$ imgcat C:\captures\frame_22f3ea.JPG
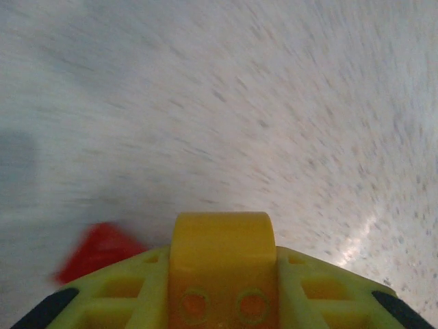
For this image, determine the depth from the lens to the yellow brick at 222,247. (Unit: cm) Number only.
7.6
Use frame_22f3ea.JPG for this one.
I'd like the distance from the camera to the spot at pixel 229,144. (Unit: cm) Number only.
15.8
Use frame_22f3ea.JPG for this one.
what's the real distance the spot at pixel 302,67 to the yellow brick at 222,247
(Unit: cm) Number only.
13.4
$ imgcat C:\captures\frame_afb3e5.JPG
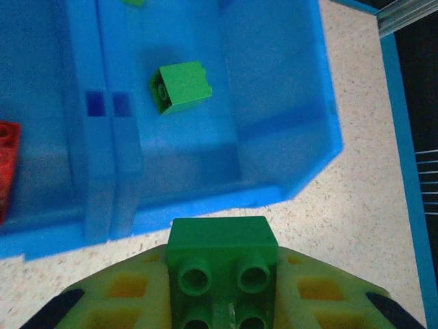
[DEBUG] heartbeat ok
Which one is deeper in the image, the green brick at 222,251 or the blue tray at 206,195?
blue tray
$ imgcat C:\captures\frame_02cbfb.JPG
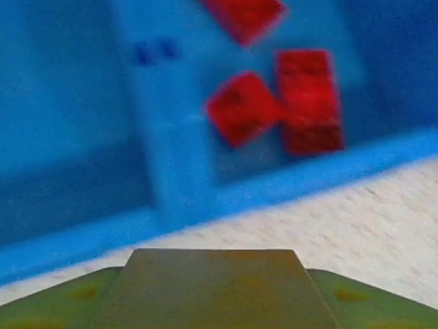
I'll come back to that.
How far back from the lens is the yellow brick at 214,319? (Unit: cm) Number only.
6.7
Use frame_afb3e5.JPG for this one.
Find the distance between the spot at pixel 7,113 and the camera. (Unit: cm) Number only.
18.1
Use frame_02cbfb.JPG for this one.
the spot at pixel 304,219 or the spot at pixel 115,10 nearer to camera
spot at pixel 115,10
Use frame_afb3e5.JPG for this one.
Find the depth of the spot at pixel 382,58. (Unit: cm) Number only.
44.8
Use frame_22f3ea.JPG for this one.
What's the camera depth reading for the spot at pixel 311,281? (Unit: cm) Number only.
6.7
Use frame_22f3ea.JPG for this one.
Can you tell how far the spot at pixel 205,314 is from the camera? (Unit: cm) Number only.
7.1
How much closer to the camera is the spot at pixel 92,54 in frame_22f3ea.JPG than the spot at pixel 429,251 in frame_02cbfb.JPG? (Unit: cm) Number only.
13.6
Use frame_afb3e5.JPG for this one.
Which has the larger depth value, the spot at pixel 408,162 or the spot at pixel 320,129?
spot at pixel 408,162
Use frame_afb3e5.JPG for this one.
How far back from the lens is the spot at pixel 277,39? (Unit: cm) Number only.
21.5
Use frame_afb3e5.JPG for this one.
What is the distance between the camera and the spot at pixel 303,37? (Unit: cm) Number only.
19.4
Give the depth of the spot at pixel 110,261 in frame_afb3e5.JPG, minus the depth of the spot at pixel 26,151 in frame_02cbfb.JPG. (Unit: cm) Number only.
-7.1
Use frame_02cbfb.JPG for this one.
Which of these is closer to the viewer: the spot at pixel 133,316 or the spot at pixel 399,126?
spot at pixel 133,316
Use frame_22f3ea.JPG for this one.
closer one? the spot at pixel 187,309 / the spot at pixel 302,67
spot at pixel 187,309
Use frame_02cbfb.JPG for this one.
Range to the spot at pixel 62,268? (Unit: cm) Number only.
27.0
